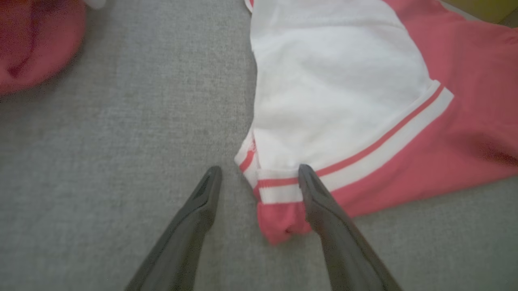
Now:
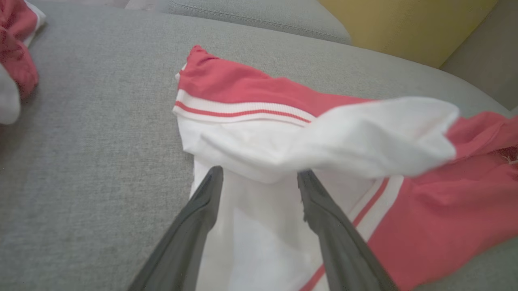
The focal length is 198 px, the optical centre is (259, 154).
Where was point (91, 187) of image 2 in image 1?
[177, 78]
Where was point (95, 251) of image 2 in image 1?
[190, 130]
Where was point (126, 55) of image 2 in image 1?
out of view
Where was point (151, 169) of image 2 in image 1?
[228, 70]
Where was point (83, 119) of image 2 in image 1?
[159, 18]
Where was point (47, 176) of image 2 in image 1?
[137, 64]
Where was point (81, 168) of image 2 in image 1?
[166, 61]
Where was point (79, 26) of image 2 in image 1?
out of view
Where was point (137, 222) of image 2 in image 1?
[222, 113]
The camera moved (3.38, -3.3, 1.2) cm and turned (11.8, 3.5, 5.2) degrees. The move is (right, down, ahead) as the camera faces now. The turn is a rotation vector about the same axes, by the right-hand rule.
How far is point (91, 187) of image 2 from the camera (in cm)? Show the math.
Same point in image 1: (177, 78)
Lens distortion: too large to triangulate
Depth by eye ≈ 10.2 cm
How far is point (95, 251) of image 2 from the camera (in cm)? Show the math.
Same point in image 1: (190, 130)
Lens distortion: too large to triangulate
Depth by eye ≈ 8.8 cm
